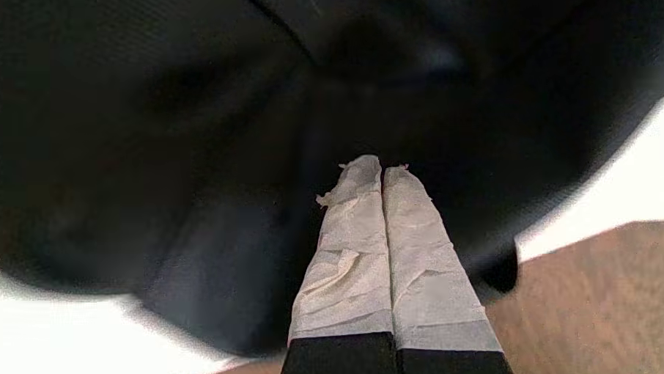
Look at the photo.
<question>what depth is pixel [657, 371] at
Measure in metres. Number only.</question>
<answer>0.710</answer>
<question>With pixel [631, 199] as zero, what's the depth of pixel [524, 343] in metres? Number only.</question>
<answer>0.524</answer>
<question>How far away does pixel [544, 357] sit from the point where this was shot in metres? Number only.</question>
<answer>0.727</answer>
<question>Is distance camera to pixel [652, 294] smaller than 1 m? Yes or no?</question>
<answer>Yes</answer>
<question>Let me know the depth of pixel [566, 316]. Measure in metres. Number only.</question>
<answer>0.727</answer>
